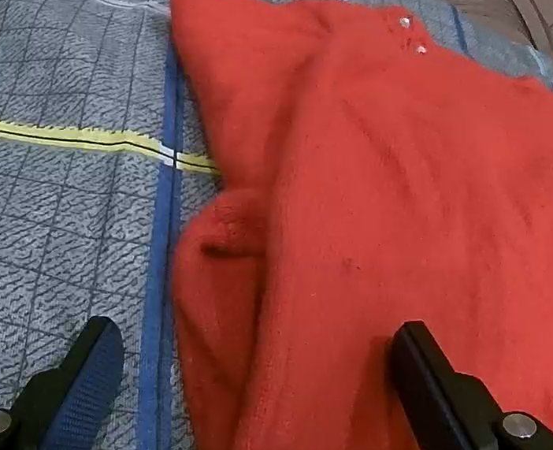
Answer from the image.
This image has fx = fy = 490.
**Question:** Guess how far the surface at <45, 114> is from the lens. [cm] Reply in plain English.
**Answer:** Along the camera's viewing axis, the surface at <45, 114> is 15.9 centimetres out.

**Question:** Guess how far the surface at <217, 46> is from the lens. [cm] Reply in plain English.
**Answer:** Along the camera's viewing axis, the surface at <217, 46> is 18.8 centimetres out.

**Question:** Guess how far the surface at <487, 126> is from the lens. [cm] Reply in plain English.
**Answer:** Along the camera's viewing axis, the surface at <487, 126> is 22.1 centimetres out.

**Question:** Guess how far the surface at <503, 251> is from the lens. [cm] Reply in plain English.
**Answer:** Along the camera's viewing axis, the surface at <503, 251> is 16.1 centimetres out.

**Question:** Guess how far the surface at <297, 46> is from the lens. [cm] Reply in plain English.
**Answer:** Along the camera's viewing axis, the surface at <297, 46> is 20.6 centimetres out.

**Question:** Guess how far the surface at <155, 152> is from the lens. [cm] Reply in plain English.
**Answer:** Along the camera's viewing axis, the surface at <155, 152> is 16.6 centimetres out.

